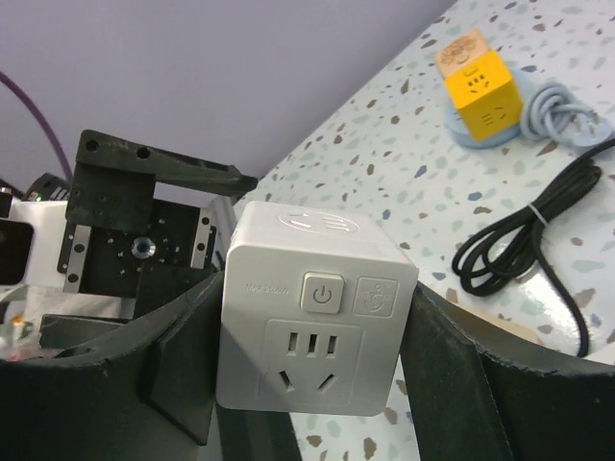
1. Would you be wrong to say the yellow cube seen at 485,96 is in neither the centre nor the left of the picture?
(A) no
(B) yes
A
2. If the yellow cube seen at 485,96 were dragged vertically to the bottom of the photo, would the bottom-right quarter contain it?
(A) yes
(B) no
A
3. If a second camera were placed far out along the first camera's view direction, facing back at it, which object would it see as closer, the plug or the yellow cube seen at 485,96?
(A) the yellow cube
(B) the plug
A
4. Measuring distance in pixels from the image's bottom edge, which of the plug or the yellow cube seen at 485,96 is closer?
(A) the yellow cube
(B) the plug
B
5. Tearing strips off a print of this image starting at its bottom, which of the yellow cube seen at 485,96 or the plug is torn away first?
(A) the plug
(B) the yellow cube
A
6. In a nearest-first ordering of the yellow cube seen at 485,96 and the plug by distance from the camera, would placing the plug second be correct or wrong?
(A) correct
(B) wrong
B
